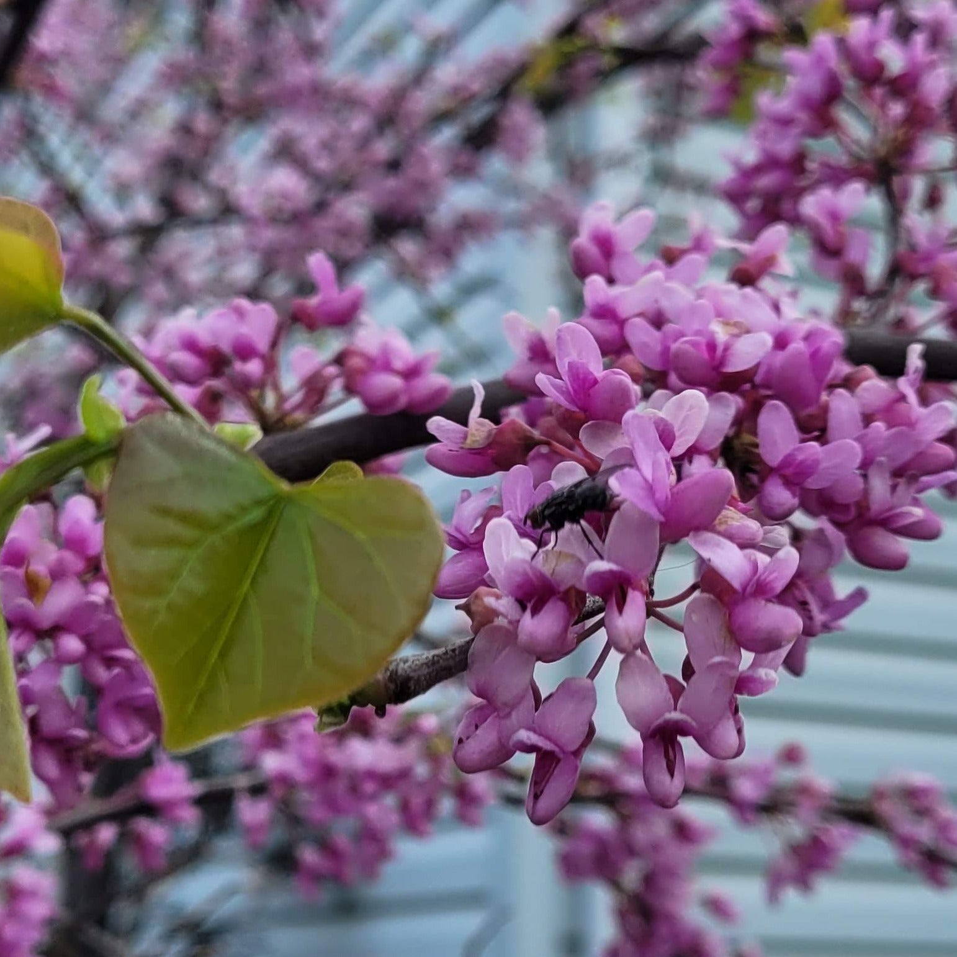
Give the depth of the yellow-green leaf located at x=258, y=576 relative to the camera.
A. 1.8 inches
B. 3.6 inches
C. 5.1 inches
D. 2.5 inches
C
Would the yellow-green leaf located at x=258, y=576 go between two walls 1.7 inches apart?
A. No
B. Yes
B
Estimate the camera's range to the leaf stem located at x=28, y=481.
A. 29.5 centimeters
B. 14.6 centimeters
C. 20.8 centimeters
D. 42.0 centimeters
B
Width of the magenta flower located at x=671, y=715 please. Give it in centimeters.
0.8 centimeters
